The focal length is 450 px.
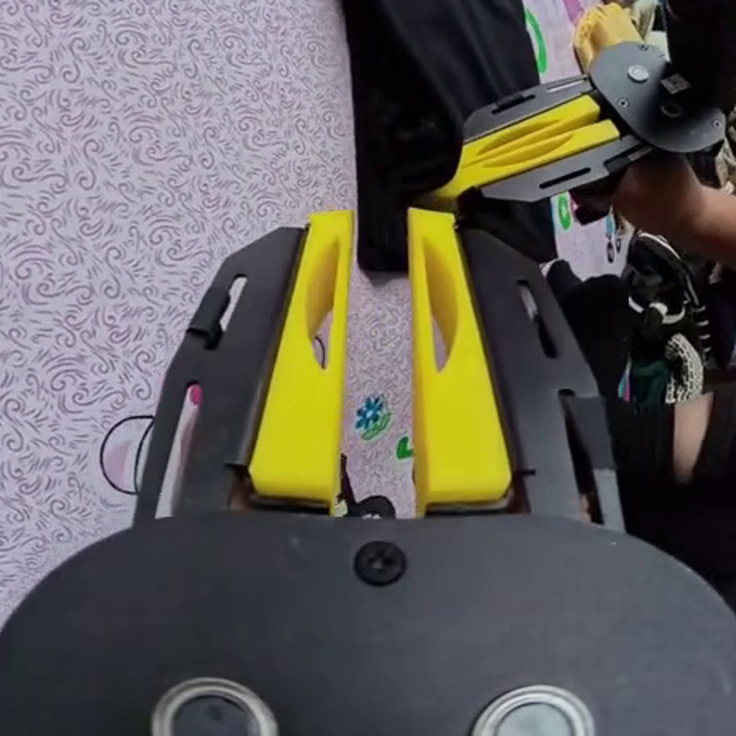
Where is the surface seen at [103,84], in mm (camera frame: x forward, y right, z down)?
(111, -89, -86)

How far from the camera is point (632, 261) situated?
684mm

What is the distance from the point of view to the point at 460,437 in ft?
0.247

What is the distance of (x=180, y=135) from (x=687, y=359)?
85.6 cm

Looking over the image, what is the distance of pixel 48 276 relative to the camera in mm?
115

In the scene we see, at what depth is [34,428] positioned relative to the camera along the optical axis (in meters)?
0.120

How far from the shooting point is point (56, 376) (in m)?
0.123

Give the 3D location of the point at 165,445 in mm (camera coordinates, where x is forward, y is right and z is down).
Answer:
(74, -34, 15)

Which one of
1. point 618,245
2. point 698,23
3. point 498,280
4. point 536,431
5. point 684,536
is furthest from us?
point 618,245

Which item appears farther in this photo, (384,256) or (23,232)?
(384,256)

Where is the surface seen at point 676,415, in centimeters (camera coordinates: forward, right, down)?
(35.3, 26.7, 5.9)

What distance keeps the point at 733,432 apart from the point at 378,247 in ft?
1.115

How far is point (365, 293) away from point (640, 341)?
2.210 feet

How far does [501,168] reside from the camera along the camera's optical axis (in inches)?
7.38

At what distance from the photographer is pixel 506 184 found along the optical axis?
0.186m

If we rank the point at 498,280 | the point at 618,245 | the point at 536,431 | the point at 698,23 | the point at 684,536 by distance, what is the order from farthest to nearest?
the point at 618,245
the point at 684,536
the point at 698,23
the point at 498,280
the point at 536,431

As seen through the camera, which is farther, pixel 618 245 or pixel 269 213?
pixel 618 245

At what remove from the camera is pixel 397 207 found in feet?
0.694

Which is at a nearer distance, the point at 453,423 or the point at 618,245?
the point at 453,423

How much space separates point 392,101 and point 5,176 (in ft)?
0.577

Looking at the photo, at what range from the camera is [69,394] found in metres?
0.127

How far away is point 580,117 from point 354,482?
21.2 centimetres

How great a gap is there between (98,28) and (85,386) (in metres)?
0.119
